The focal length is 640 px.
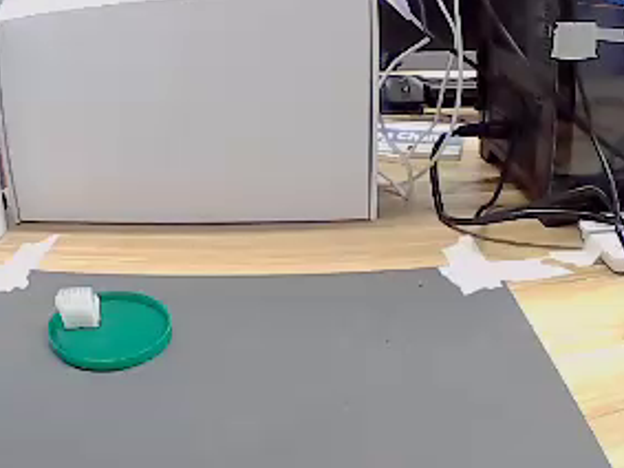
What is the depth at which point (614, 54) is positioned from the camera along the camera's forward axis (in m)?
0.451

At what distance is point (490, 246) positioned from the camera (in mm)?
474

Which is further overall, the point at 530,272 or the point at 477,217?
the point at 477,217

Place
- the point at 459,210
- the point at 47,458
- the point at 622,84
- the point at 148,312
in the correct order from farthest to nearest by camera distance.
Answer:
the point at 459,210 → the point at 622,84 → the point at 148,312 → the point at 47,458

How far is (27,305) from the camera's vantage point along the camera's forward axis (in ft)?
1.318

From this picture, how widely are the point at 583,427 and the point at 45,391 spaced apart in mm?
291

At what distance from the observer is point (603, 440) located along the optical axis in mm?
254

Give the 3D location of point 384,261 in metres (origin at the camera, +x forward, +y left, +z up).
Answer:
(0.462, -0.053, -0.020)

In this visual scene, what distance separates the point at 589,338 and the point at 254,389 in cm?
19.9

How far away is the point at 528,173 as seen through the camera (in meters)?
0.547

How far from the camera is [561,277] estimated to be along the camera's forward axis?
417 mm

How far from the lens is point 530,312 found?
379mm

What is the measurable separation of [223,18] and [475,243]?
26.4 centimetres

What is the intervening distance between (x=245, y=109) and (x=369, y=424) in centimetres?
29.4

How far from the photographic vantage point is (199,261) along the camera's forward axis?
472 mm

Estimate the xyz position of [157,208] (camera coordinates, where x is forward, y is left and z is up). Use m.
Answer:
(0.536, 0.135, 0.020)

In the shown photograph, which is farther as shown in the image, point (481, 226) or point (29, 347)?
point (481, 226)

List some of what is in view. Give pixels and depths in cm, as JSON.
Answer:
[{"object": "small white block", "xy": [78, 310], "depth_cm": 37.2}, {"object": "green disc", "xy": [137, 336], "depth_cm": 36.8}]
